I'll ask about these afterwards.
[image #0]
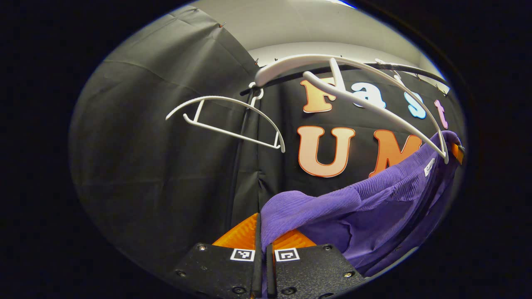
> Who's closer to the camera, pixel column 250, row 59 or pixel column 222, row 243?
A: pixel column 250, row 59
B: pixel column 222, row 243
B
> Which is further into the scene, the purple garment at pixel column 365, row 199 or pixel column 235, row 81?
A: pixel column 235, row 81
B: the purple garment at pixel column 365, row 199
A
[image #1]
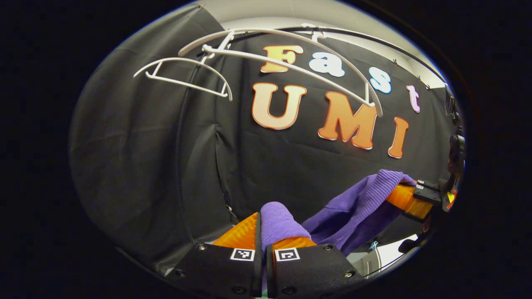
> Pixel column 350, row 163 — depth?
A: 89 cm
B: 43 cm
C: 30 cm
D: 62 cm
D
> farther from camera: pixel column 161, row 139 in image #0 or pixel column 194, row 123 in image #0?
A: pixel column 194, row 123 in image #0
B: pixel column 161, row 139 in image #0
B
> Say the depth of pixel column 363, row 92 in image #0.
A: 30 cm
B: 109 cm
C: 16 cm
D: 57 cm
D
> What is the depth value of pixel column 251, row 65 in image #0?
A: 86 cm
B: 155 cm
A
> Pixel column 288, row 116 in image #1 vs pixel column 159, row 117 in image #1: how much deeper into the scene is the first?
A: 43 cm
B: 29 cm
B
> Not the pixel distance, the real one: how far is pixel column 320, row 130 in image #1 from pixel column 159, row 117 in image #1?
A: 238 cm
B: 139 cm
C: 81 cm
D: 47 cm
C
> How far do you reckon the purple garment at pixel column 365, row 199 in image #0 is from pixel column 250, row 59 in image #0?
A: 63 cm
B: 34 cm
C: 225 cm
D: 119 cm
D
